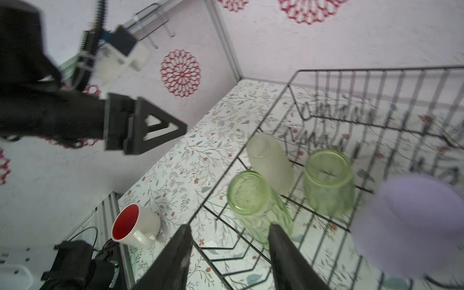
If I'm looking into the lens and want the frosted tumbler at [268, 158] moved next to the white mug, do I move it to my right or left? right
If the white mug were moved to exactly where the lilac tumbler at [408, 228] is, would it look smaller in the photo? no
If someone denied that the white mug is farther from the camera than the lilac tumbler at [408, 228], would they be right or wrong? wrong
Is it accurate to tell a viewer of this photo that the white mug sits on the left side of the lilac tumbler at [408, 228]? yes
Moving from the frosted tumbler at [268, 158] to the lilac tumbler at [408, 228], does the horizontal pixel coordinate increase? yes
